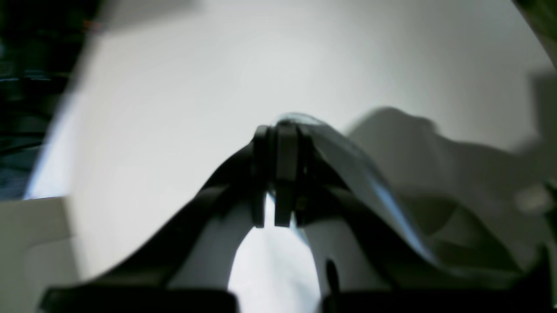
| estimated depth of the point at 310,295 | 21.9 cm |
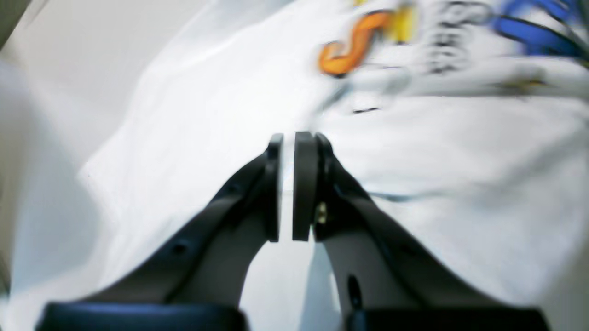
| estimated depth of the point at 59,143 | 32.9 cm |
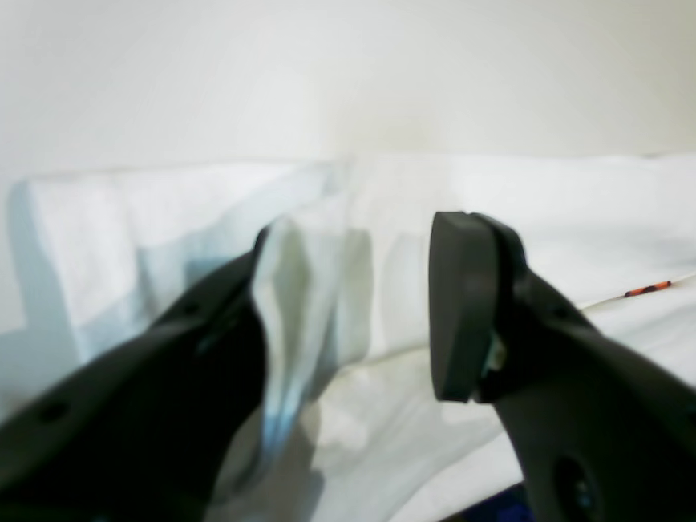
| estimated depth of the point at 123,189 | 13.7 cm |
